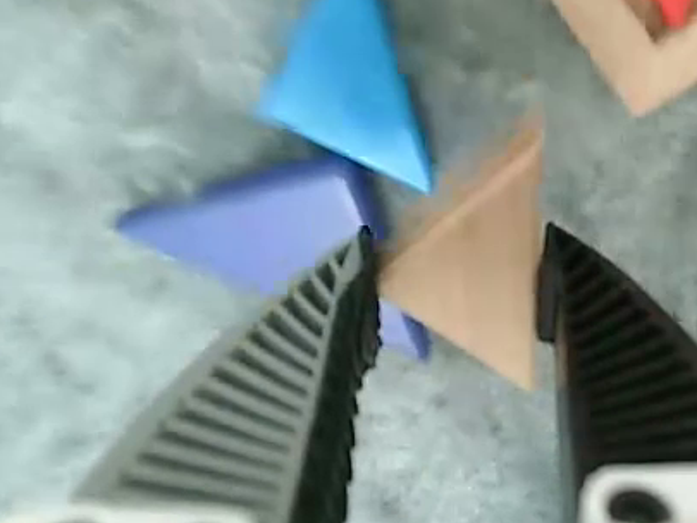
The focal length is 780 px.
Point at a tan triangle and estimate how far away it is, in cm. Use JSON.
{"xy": [458, 272], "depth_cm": 12.0}
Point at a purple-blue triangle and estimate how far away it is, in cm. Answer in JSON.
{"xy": [257, 229], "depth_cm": 14.4}
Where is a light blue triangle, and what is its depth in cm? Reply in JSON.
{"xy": [336, 92], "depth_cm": 13.1}
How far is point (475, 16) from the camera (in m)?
0.140
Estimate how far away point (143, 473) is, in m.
0.081
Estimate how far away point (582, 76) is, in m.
0.144
